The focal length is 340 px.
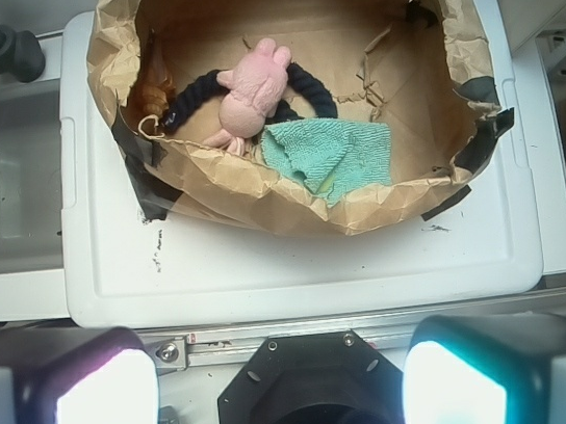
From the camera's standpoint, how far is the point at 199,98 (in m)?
0.278

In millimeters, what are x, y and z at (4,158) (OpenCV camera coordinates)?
(-268, -53, 307)

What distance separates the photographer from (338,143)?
268mm

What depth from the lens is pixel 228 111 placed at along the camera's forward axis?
0.251 metres

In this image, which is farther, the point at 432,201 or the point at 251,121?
the point at 251,121

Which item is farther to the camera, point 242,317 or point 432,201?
point 242,317

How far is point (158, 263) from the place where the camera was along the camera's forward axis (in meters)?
0.273

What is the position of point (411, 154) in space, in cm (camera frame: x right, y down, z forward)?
(10.5, -4.7, 28.4)

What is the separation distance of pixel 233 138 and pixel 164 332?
0.536 ft

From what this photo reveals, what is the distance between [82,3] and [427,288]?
392 mm

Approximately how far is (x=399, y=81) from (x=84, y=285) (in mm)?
312

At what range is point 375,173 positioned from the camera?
27.6 cm

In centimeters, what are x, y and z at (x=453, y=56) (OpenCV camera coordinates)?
(9.6, -8.7, 19.2)

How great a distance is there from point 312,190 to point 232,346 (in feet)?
0.459

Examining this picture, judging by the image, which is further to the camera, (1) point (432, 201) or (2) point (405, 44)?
(2) point (405, 44)

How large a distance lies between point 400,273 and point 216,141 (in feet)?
0.585

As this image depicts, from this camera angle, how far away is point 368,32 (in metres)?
0.297

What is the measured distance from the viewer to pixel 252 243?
0.276 meters

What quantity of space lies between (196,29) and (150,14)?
0.050 meters

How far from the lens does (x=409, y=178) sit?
28.2 centimetres

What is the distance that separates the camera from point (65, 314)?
28.0 cm
